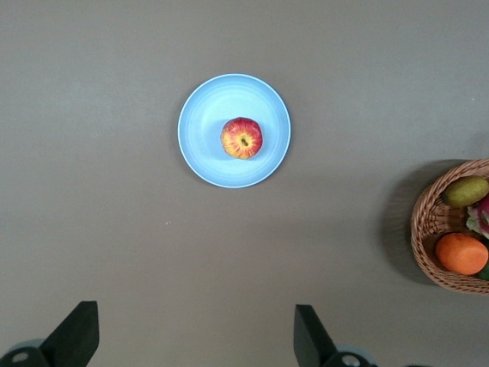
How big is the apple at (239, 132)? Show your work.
Actual span ≈ 6.7 cm
Edge pixels: (235, 119), (248, 157)
Span in the image = sqrt((248 - 235)^2 + (157 - 119)^2) = 40 px
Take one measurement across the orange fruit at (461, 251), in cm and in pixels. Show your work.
Actual span ≈ 6.6 cm
Edge pixels: (453, 270), (469, 237)
Span in the image = sqrt((469 - 453)^2 + (270 - 237)^2) = 37 px
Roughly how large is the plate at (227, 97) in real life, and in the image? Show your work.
Actual span ≈ 19.9 cm
Edge pixels: (234, 74), (234, 187)
Span in the image = 187 - 74 = 113 px
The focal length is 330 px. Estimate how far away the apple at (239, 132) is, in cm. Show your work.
Distance from the camera = focal length * actual span / span in the image = 330 * 6.7 / 40 = 55.3 cm
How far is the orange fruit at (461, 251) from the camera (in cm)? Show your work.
Distance from the camera = focal length * actual span / span in the image = 330 * 6.6 / 37 = 58.9 cm
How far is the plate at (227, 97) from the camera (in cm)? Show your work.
Distance from the camera = focal length * actual span / span in the image = 330 * 19.9 / 113 = 58.1 cm
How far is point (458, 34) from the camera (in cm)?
57.8
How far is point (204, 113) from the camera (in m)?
0.601
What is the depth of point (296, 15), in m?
0.575
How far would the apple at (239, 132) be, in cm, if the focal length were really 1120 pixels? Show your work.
Distance from the camera = focal length * actual span / span in the image = 1120 * 6.7 / 40 = 187.6 cm
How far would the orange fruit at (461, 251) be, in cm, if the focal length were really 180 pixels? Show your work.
Distance from the camera = focal length * actual span / span in the image = 180 * 6.6 / 37 = 32.1 cm
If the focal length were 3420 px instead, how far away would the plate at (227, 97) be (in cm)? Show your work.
Distance from the camera = focal length * actual span / span in the image = 3420 * 19.9 / 113 = 602.3 cm
